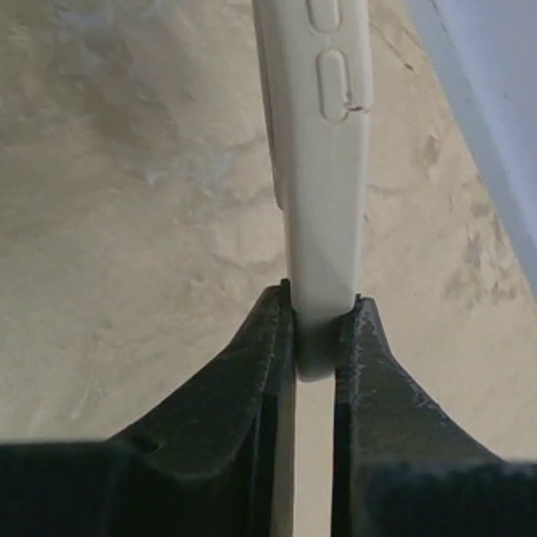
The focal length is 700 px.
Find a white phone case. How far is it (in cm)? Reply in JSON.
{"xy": [316, 45], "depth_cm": 9.0}
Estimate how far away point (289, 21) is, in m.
0.088
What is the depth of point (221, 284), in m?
0.236
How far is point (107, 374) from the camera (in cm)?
20.7
